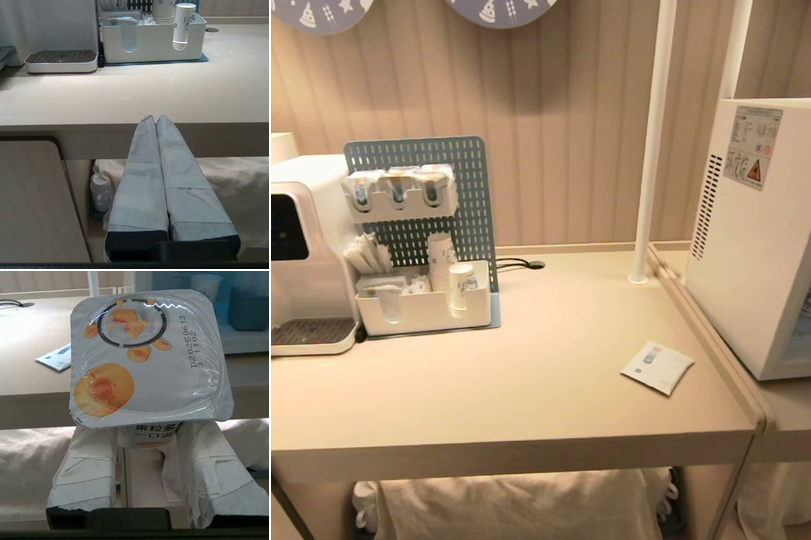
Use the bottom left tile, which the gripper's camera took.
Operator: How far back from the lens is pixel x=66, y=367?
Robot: 54.9 cm
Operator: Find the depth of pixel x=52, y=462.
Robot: 76.6 cm
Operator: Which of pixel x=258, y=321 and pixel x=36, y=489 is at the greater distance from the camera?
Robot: Pixel x=36, y=489
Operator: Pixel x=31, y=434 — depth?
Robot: 80.0 cm
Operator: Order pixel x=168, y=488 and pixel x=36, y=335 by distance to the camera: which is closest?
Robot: Pixel x=36, y=335
